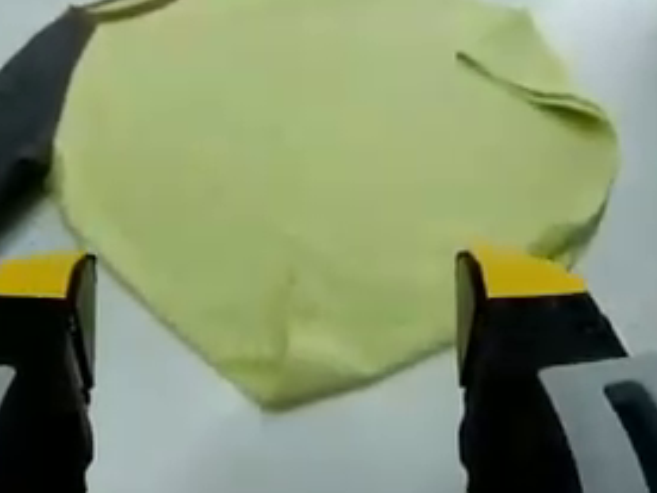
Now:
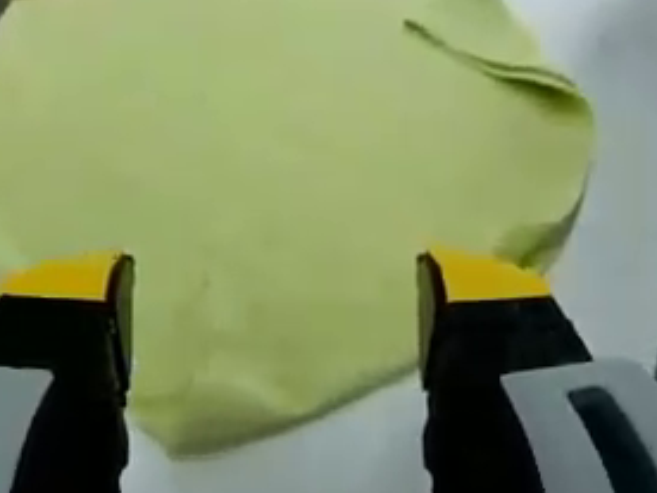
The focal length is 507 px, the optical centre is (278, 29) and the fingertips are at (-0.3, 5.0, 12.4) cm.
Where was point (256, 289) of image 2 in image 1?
[329, 276]
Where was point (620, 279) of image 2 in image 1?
[636, 272]
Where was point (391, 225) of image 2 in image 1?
[442, 224]
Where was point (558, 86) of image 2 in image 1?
[587, 111]
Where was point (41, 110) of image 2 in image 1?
[134, 127]
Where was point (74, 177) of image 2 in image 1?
[173, 185]
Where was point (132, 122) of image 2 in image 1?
[219, 139]
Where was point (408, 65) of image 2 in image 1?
[458, 92]
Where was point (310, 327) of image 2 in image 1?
[378, 305]
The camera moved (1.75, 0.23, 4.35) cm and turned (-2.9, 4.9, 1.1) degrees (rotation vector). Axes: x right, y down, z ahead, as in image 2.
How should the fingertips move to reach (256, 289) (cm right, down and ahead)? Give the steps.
In image 1: (329, 276)
Lens distortion: large, but it mostly cancels out here
Without the rotation = (329, 276) rotated by (2.9, -4.9, -1.1) degrees = (289, 243)
Shift in y = 243 - 289 = -46 px
Pixels from centre = 243 - 29 = 214 px
Depth = (focal length * move down - pixels from centre * move ahead) / shift = (507 * 0.23 - 214 * 4.35) / (-46) = (116.61 - 930.9) / (-46) = -814.29 / (-46) = 17.7 cm
Right of the camera: about -0.9 cm
Down from the camera: about 10.0 cm
Offset = (right, down, depth) - fingertips = (-0.9, 10.0, 17.7) - (-0.3, 5.0, 12.4) = (-0.6, 5.0, 5.3) cm
Between the fingers? no
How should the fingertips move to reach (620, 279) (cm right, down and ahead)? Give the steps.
In image 1: (636, 272)
Lens distortion: too large to triangulate
Depth: about 15.5 cm
Right of the camera: about 14.2 cm
Down from the camera: about 10.4 cm
Offset = (right, down, depth) - fingertips = (14.2, 10.4, 15.5) - (-0.3, 5.0, 12.4) = (14.5, 5.4, 3.1) cm
Between the fingers? no
